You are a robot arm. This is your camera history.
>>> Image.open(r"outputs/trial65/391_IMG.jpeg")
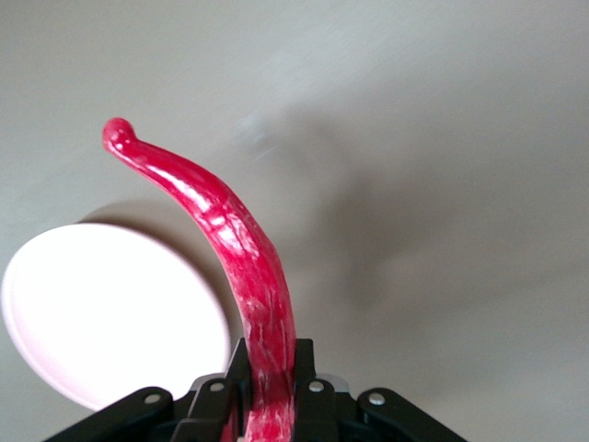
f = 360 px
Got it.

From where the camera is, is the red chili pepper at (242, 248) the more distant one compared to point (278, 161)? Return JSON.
{"value": false}
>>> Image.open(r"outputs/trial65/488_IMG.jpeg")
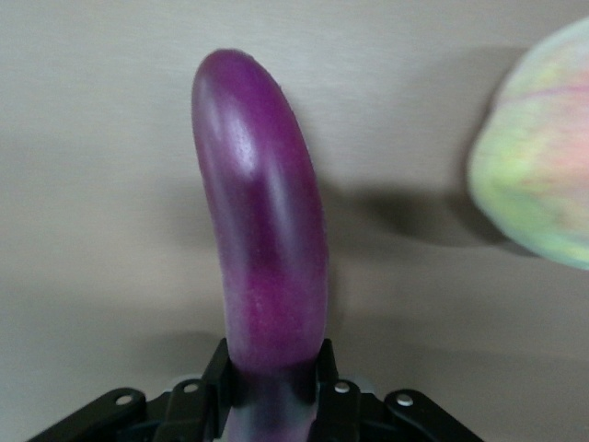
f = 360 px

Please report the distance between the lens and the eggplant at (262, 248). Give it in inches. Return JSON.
{"value_in": 4.1}
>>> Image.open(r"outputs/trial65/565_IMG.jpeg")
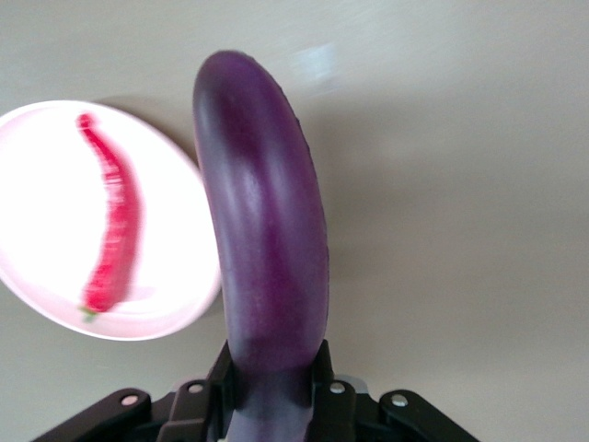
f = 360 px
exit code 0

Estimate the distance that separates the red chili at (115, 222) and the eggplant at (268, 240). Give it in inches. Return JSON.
{"value_in": 8.4}
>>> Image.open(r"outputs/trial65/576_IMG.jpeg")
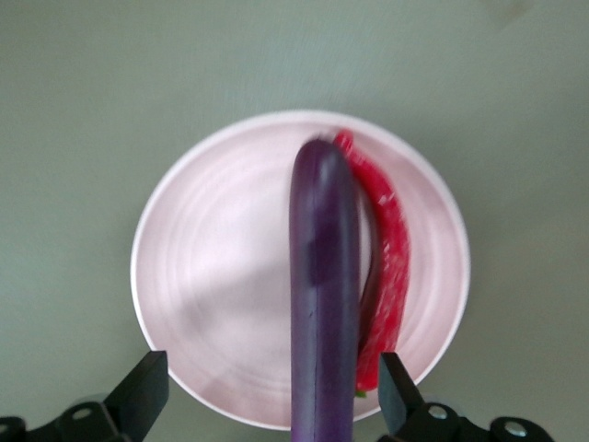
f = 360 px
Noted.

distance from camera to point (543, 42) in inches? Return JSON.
{"value_in": 8.1}
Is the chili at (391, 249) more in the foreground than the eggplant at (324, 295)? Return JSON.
{"value": false}
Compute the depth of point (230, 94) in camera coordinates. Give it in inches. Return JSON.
{"value_in": 8.2}
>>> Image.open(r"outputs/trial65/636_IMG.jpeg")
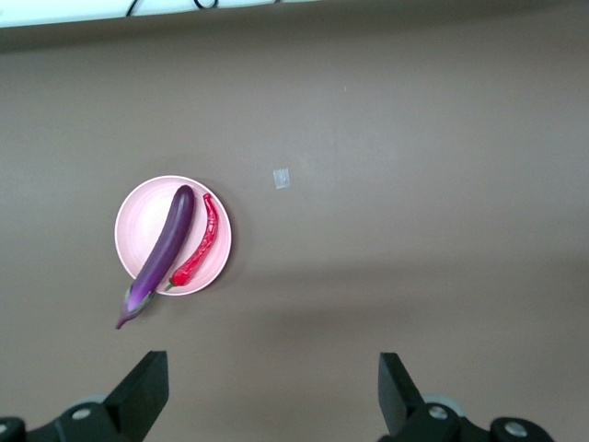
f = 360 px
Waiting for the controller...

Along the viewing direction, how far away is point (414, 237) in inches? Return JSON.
{"value_in": 22.7}
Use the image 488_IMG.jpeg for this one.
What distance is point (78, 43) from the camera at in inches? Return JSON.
{"value_in": 5.7}
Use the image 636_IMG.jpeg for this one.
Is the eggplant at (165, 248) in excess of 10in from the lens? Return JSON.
{"value": true}
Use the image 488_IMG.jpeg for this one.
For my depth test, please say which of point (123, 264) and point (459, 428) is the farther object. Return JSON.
{"value": "point (123, 264)"}
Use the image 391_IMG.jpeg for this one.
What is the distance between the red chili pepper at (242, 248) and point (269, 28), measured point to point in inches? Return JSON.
{"value_in": 6.8}
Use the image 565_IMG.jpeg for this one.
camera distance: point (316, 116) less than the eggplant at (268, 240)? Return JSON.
{"value": false}
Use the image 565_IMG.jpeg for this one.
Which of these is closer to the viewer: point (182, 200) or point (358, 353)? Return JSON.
{"value": "point (182, 200)"}
